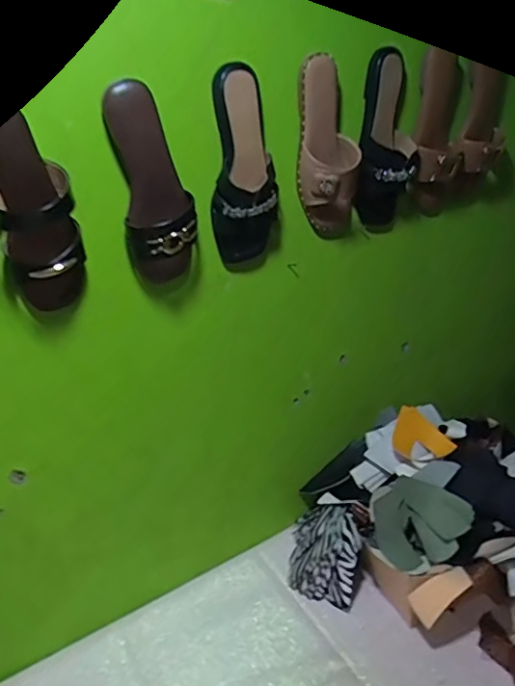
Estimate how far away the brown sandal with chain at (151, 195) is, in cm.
69.1
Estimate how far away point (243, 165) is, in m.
0.71
